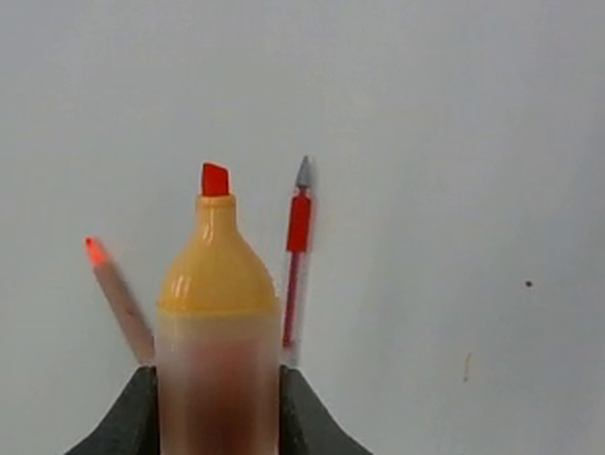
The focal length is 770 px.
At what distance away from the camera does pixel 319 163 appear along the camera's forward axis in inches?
16.30

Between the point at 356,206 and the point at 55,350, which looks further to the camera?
the point at 55,350

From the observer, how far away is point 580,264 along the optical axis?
0.338 metres

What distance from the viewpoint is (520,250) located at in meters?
0.351

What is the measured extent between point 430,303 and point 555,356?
0.059m

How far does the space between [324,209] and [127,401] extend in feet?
0.933

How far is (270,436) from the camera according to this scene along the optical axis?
0.468 ft

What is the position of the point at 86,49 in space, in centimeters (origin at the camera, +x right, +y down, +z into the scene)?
(-15.2, -12.4, 53.2)

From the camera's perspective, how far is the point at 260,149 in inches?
17.07

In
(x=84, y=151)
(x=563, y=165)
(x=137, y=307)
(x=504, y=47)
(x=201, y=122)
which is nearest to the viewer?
(x=563, y=165)

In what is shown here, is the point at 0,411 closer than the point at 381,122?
No

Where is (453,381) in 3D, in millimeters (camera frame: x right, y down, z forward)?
(66, 68, 341)

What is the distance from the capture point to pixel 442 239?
368 millimetres

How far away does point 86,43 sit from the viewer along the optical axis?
534 mm

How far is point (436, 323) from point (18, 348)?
0.857 ft

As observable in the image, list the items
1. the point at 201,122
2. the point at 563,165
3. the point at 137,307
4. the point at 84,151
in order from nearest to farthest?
1. the point at 563,165
2. the point at 137,307
3. the point at 201,122
4. the point at 84,151

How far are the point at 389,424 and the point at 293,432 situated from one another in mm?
245

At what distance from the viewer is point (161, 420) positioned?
139 millimetres

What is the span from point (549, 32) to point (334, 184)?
0.125 meters

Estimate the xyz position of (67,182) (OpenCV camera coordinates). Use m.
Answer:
(-0.155, -0.029, 0.493)

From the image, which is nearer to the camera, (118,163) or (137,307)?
(137,307)

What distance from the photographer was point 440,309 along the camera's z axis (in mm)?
356

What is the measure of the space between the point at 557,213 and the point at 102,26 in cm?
34.0
